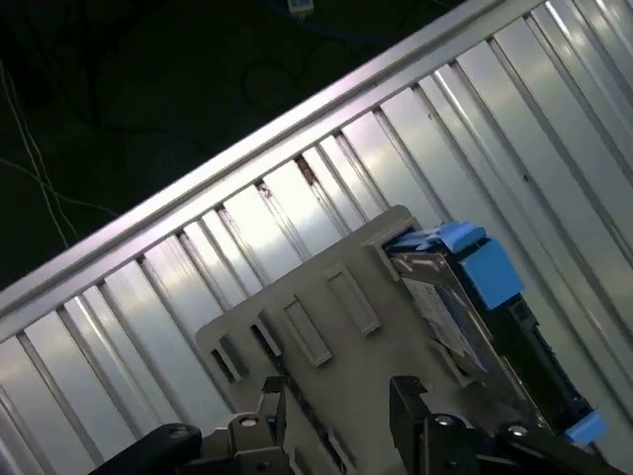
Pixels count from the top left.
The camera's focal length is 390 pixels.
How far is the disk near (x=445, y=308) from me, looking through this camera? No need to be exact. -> approximately 22 centimeters
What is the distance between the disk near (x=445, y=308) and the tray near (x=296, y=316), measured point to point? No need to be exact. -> approximately 13 centimeters
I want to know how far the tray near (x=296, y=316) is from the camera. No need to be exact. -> approximately 31 centimeters
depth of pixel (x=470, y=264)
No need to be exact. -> approximately 17 centimeters
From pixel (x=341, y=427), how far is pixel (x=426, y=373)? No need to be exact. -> approximately 8 centimeters
